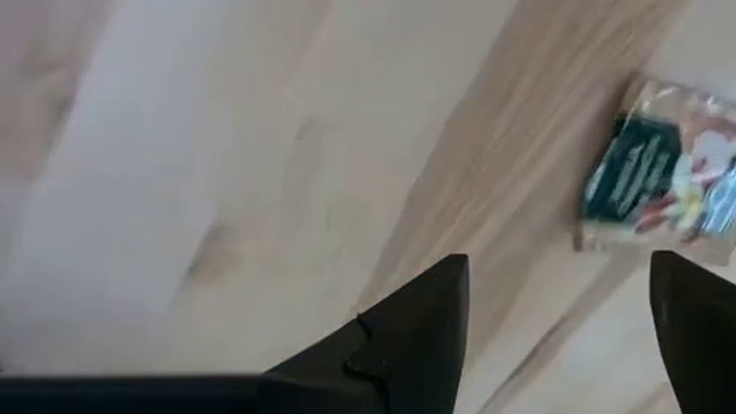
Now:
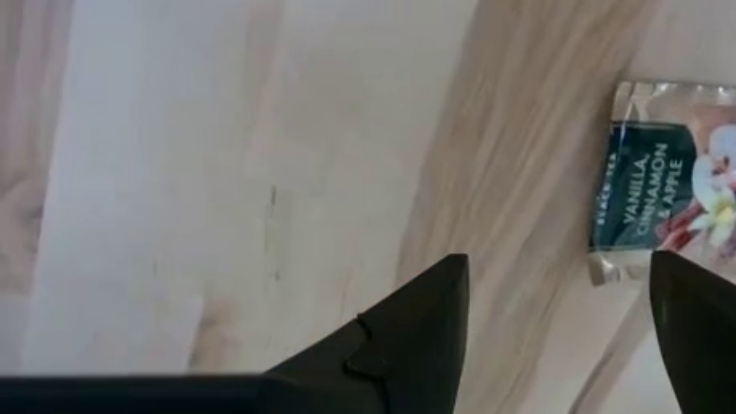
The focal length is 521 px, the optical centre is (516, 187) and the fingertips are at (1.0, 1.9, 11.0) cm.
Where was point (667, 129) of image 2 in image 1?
[663, 126]
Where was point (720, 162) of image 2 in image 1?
[699, 162]
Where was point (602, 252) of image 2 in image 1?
[586, 224]
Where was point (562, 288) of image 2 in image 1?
[543, 250]
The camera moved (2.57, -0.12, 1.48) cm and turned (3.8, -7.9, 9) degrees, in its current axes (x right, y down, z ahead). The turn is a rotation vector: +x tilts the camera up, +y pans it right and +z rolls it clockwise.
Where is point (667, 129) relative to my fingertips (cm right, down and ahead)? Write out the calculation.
Match in image 1: (663, 126)
Lens distortion: small
Corrected for the turn = (663, 126) rotated by (-3.8, 7.9, -9) degrees = (733, 130)
Parallax in x = 733 − 667 = 66 px
Pixels from centre = 733 − 516 = 217 px
Depth = (focal length × move right − pixels from centre × move ahead) / parallax = (521 × 2.57 − 217 × 1.48) / 66 = (1338.97 − 321.16) / 66 = 1017.81 / 66 = 15.4 cm
Right of the camera = (x − centre x) × depth / focal length = (667 − 516) × 15.4 / 521 = 4.5 cm
Down from the camera = (y − centre y) × depth / focal length = (129 − 187) × 15.4 / 521 = -1.7 cm
From the fingertips = (right, down, depth) − fingertips = (4.5, -1.7, 15.4) − (1.0, 1.9, 11.0) = (3.5, -3.6, 4.4) cm
Between the fingers? no
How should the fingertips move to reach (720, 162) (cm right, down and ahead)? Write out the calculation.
Match in image 1: (699, 162)
Lens distortion: small
Corrected for the turn = (699, 162) rotated by (-3.8, 7.9, -9) degrees = (779, 160)
Parallax in x = 779 − 720 = 59 px
Pixels from centre = 779 − 516 = 263 px
Depth = (focal length × move right − pixels from centre × move ahead) / parallax = (521 × 2.57 − 263 × 1.48) / 59 = (1338.97 − 389.24) / 59 = 949.73 / 59 = 16.1 cm
Right of the camera = (x − centre x) × depth / focal length = (720 − 516) × 16.1 / 521 = 6.3 cm
Down from the camera = (y − centre y) × depth / focal length = (162 − 187) × 16.1 / 521 = -0.8 cm
From the fingertips = (right, down, depth) − fingertips = (6.3, -0.8, 16.1) − (1.0, 1.9, 11.0) = (5.3, -2.7, 5.1) cm
Between the fingers? no
